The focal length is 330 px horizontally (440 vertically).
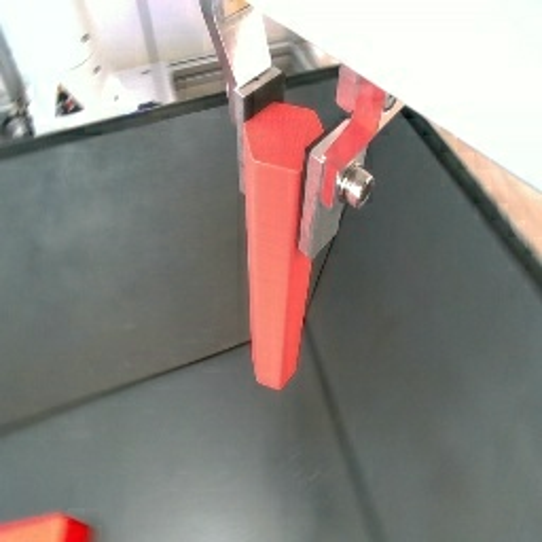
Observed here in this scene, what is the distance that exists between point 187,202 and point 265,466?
0.749 feet

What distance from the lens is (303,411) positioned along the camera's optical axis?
0.369 metres

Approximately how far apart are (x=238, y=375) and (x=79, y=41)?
39.1 cm

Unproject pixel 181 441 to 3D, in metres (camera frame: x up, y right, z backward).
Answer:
(-0.136, -0.090, -0.356)

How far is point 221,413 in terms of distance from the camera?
370mm

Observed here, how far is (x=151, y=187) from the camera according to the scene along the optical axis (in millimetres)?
358

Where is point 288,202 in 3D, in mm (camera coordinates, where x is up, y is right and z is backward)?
(20, 9, -125)

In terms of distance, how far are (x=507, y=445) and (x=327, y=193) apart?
24.9cm

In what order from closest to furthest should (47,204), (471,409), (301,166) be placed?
1. (301,166)
2. (471,409)
3. (47,204)

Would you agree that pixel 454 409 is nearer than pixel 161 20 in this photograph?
Yes

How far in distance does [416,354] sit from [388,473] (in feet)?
0.286

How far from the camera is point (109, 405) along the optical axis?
37.6 cm

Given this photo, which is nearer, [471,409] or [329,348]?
[471,409]

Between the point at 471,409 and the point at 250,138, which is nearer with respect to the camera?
the point at 250,138

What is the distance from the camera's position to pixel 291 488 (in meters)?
0.333

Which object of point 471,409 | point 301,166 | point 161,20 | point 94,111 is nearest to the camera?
point 301,166

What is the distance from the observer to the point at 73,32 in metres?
0.427

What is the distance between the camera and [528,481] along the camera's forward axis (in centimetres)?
24.2

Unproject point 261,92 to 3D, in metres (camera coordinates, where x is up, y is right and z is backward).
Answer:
(0.052, -0.001, -0.125)

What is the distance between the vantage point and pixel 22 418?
36.4 cm

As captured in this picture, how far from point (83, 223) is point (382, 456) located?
35.1cm

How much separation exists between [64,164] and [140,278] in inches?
4.56

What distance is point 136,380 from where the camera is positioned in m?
0.383
